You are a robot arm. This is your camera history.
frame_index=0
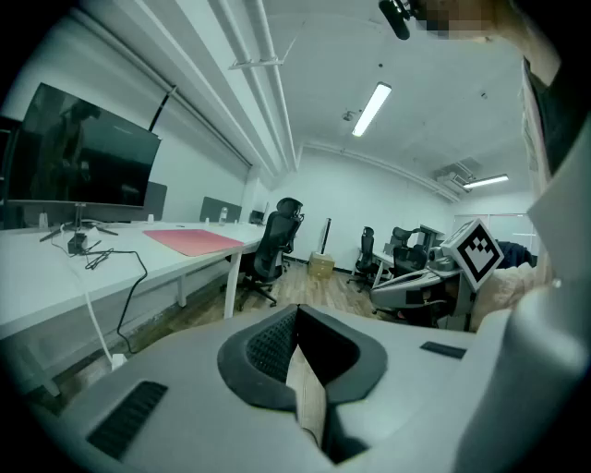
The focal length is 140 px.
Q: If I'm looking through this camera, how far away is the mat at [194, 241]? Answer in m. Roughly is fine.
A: 0.6m.
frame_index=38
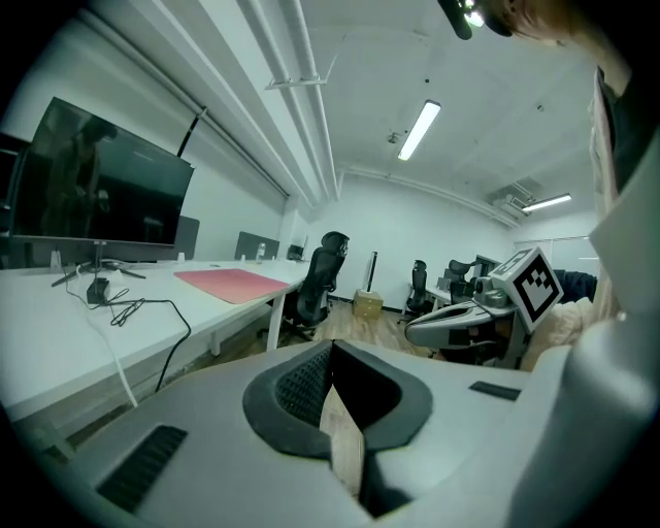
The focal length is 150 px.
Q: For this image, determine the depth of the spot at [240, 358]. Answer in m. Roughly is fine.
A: 1.1m.
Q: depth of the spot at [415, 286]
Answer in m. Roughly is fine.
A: 2.4m.
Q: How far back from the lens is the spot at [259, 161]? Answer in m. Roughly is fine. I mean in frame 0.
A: 2.2m.
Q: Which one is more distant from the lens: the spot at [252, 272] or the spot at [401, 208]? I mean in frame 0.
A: The spot at [401, 208].
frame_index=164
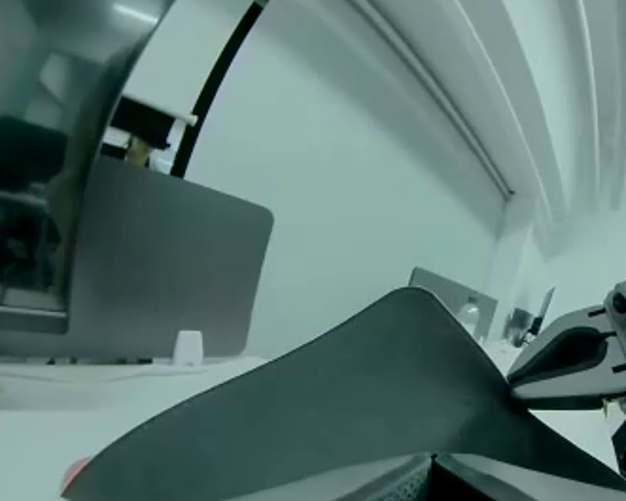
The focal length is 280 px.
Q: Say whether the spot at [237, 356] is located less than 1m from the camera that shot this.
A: Yep.
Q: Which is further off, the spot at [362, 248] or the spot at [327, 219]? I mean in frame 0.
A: The spot at [327, 219].
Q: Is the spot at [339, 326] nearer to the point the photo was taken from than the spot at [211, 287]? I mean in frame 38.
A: Nope.
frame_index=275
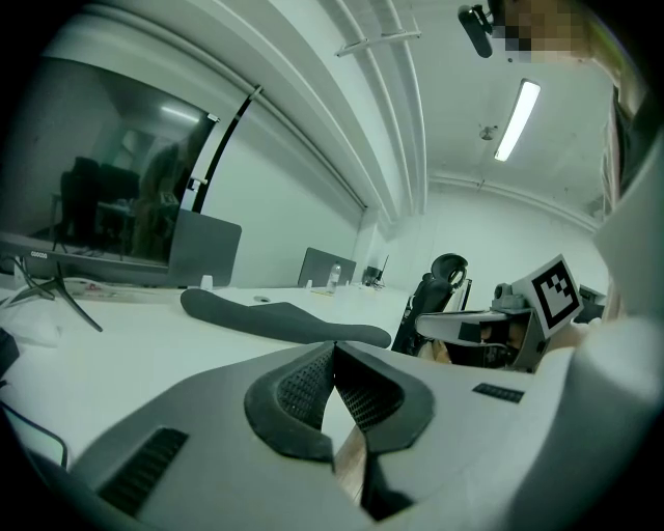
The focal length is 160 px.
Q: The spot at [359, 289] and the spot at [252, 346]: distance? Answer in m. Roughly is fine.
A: 1.3m.
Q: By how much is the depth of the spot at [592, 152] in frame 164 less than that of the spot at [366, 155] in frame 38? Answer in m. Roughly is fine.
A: 1.7m.
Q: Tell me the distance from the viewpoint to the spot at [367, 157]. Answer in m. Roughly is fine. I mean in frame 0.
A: 2.8m.
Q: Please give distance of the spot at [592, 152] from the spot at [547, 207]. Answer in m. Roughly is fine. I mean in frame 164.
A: 0.8m.
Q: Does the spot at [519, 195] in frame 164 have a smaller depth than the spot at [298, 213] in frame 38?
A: Yep.
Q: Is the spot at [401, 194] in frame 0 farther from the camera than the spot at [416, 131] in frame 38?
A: Yep.
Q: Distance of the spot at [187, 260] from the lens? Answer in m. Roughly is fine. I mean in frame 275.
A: 0.4m.
